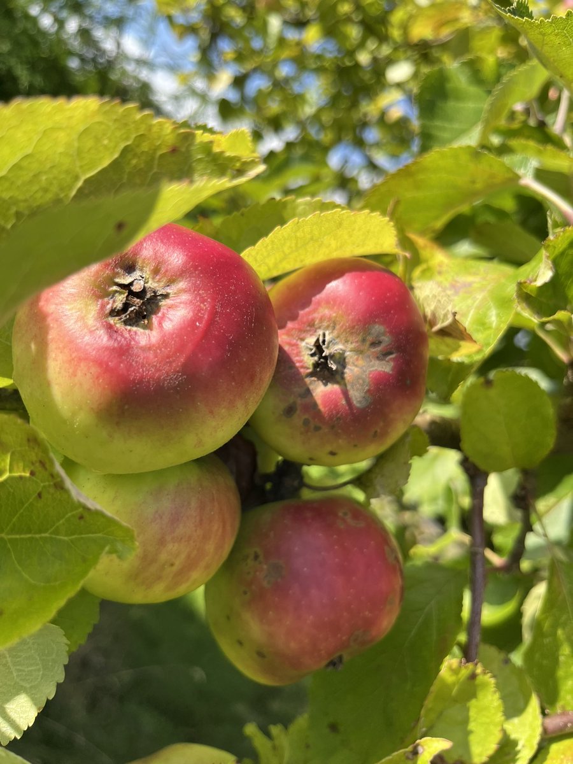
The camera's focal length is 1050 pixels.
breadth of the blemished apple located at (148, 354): 3 inches.
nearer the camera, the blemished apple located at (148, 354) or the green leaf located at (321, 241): The blemished apple.
